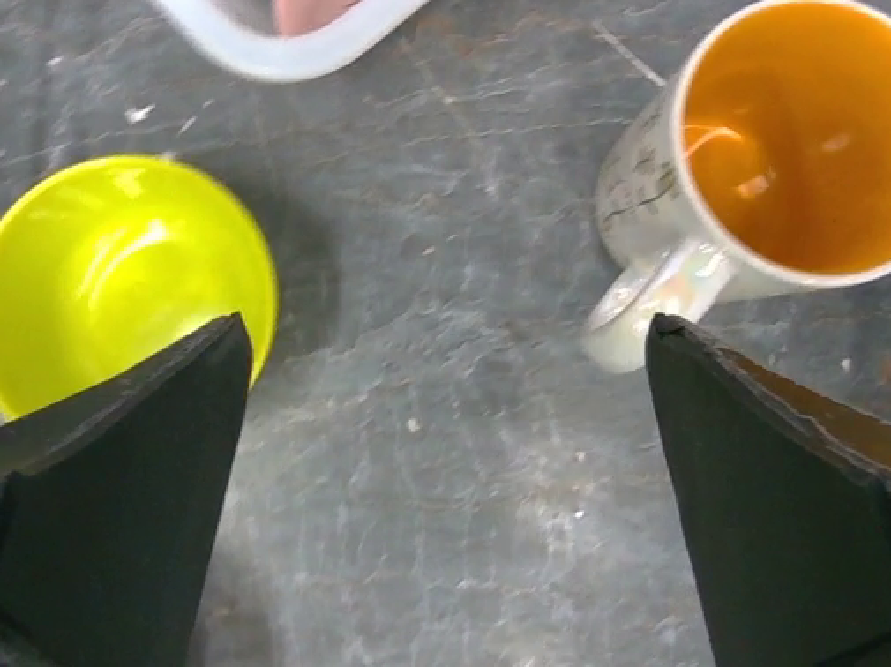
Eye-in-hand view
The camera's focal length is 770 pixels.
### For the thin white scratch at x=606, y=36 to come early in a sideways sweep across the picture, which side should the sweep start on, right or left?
right

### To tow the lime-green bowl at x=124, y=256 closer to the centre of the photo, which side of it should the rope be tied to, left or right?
right

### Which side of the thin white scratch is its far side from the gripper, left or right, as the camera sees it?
right

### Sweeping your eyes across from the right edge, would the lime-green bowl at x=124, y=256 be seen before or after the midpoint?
after

